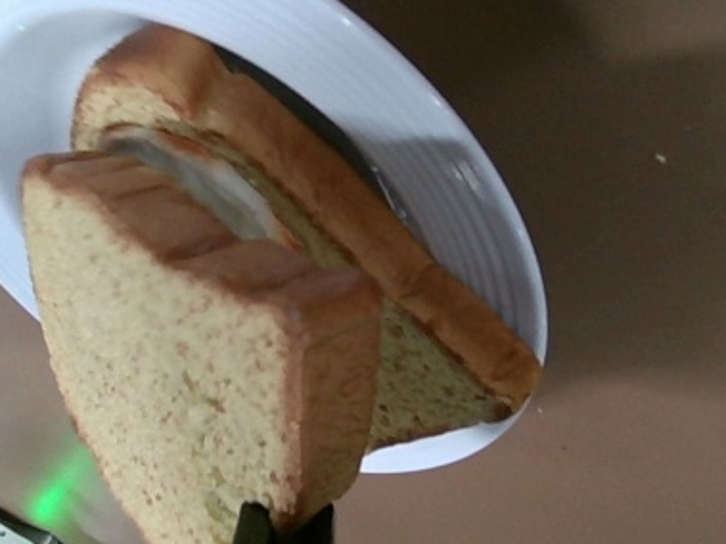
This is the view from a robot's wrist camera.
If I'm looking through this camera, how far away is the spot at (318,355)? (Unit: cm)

13.0 cm

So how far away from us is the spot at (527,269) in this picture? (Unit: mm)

173 mm

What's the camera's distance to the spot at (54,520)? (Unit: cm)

71.7 cm

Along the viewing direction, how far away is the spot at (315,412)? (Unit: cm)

13.5 cm

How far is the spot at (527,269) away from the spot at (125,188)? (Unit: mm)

95 mm

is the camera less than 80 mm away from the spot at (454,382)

nope

